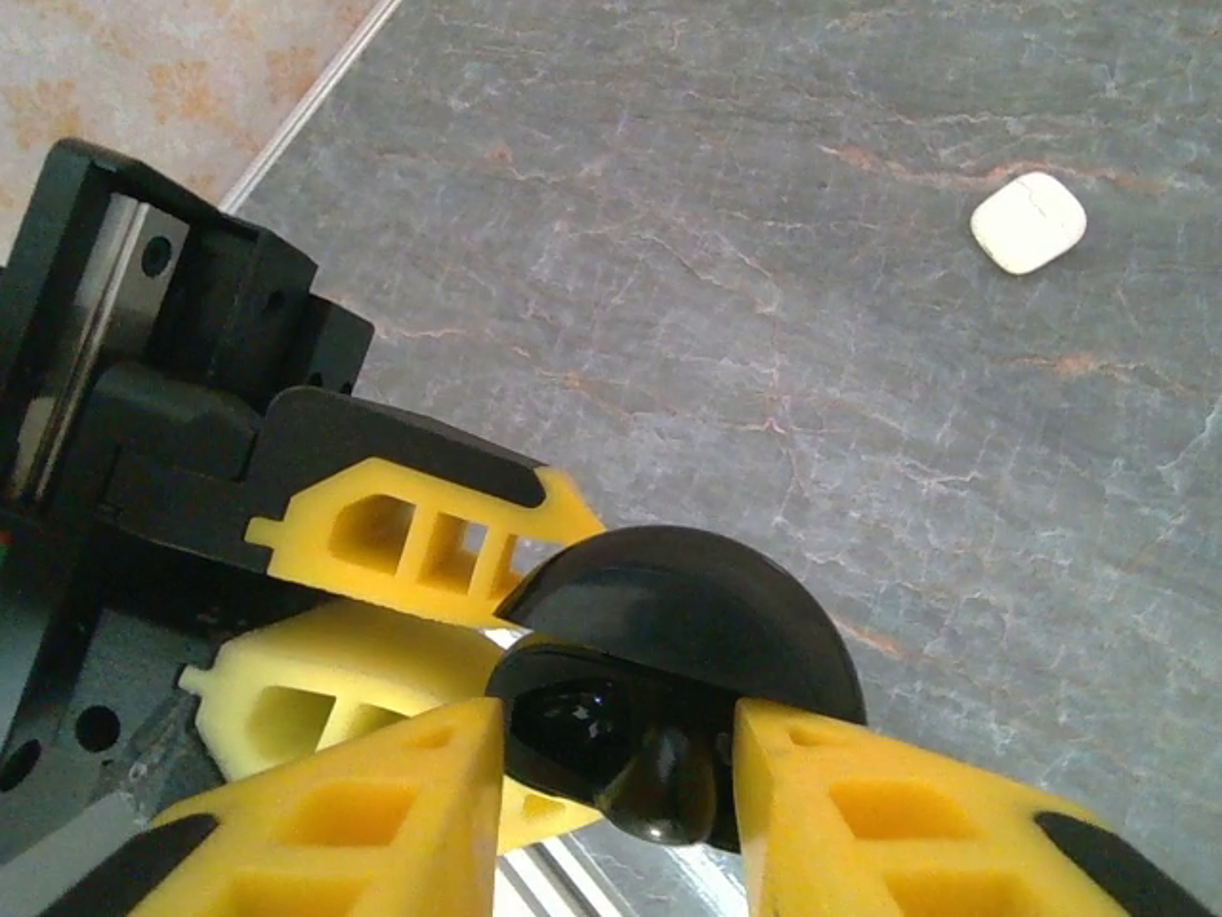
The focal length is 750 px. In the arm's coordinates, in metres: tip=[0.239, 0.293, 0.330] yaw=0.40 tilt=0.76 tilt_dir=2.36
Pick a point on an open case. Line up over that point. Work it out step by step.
Open case: pixel (692, 608)
Spot straight below the gripper: (637, 727)
Offset right in the image ≈ 0.011 m
Offset up in the image ≈ 0.015 m
Image right, in the arm's axes = (cos(yaw), sin(yaw)) = (cos(0.40), sin(0.40)) = (0.921, 0.389)
Image up, in the arm's axes = (-sin(yaw), cos(yaw)) = (-0.389, 0.921)
Move = offset right * image right + offset up * image up = 0.011 * (0.921, 0.389) + 0.015 * (-0.389, 0.921) = (0.004, 0.018) m
Target = tip + move = (0.239, 0.293) + (0.004, 0.018) = (0.243, 0.311) m
Distance to move = sqrt(0.004^2 + 0.018^2) = 0.018 m
Lined up before the move (within 0.02 m)? 0.018 < 0.02, so yes
